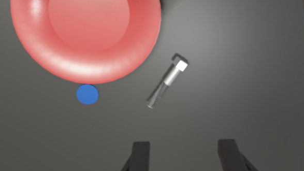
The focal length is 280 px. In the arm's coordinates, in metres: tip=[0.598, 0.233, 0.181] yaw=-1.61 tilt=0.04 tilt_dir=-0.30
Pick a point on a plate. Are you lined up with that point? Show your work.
Plate: at (85, 9)
Spot straight below the gripper: (169, 50)
Gap right in the image ≈ -0.089 m
Gap up in the image ≈ 0.051 m
Image right, in the arm's axes = (cos(yaw), sin(yaw)) = (cos(-1.61), sin(-1.61)) = (-0.039, -0.999)
Image up, in the arm's axes = (-sin(yaw), cos(yaw)) = (0.999, -0.039)
Move = gap right × image right + gap up × image up = -0.089 × (-0.039, -0.999) + 0.051 × (0.999, -0.039) = (0.054, 0.087) m
New position = tip + move = (0.598, 0.233) + (0.054, 0.087) = (0.652, 0.320) m
Length of the move = √(0.054² + 0.087²) = 0.102 m
Lined up (within 0.02 m)? 0.102 ≥ 0.02, so no
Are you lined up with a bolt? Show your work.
Bolt: at (168, 80)
Spot straight below the gripper: (169, 50)
Gap right in the image ≈ -0.003 m
Gap up in the image ≈ -0.031 m
Image right, in the arm's axes = (cos(yaw), sin(yaw)) = (cos(-1.61), sin(-1.61)) = (-0.039, -0.999)
Image up, in the arm's axes = (-sin(yaw), cos(yaw)) = (0.999, -0.039)
Move = gap right × image right + gap up × image up = -0.003 × (-0.039, -0.999) + (-0.031) × (0.999, -0.039) = (-0.031, 0.004) m
New position = tip + move = (0.598, 0.233) + (-0.031, 0.004) = (0.567, 0.237) m
Length of the move = √((-0.031)² + 0.004²) = 0.031 m
Lined up (within 0.02 m)? 0.031 ≥ 0.02, so no
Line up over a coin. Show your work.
Coin: at (87, 94)
Spot straight below the gripper: (169, 50)
Gap right in the image ≈ -0.097 m
Gap up in the image ≈ -0.049 m
Image right, in the arm's axes = (cos(yaw), sin(yaw)) = (cos(-1.61), sin(-1.61)) = (-0.039, -0.999)
Image up, in the arm's axes = (-sin(yaw), cos(yaw)) = (0.999, -0.039)
Move = gap right × image right + gap up × image up = -0.097 × (-0.039, -0.999) + (-0.049) × (0.999, -0.039) = (-0.045, 0.099) m
New position = tip + move = (0.598, 0.233) + (-0.045, 0.099) = (0.553, 0.332) m
Length of the move = √((-0.045)² + 0.099²) = 0.109 m
Already lined up (within 0.02 m)? 0.109 ≥ 0.02, so no
